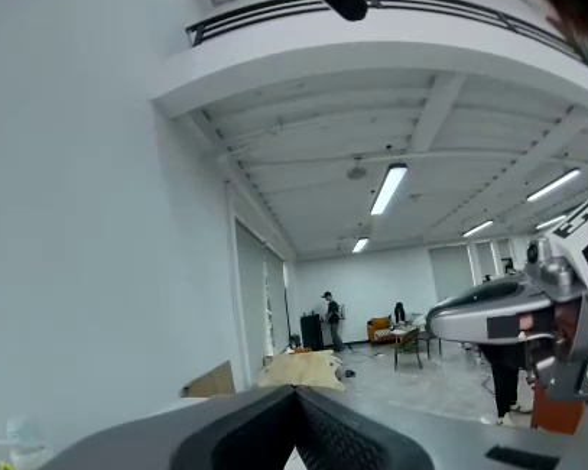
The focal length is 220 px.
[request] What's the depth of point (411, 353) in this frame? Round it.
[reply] 13 feet.
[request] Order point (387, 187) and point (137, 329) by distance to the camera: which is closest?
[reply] Point (137, 329).
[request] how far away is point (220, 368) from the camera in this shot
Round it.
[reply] 4 feet.
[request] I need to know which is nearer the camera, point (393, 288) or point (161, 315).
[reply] Point (161, 315).
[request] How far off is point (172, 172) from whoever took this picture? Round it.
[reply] 4 feet.
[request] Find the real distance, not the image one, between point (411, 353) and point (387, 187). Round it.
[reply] 12 feet.
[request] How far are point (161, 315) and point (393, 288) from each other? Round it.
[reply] 16 feet.
